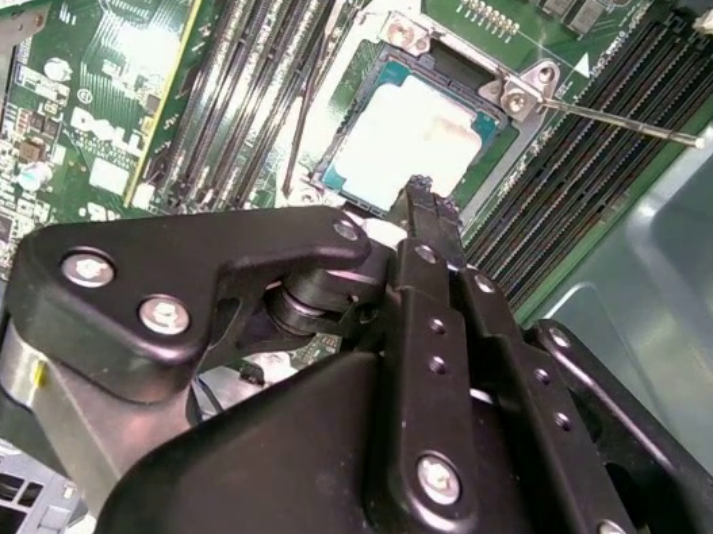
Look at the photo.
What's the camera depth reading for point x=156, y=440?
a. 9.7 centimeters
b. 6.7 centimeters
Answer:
b
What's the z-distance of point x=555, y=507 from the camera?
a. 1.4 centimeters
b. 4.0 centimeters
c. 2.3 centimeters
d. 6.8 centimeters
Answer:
d
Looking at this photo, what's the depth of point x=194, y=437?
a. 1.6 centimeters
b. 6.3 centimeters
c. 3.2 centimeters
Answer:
b
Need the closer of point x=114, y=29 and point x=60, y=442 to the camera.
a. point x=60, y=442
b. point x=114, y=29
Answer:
a
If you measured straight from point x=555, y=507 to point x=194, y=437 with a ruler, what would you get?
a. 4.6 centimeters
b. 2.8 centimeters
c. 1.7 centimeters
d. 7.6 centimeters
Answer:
a
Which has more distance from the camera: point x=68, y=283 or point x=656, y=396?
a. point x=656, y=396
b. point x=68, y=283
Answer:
a
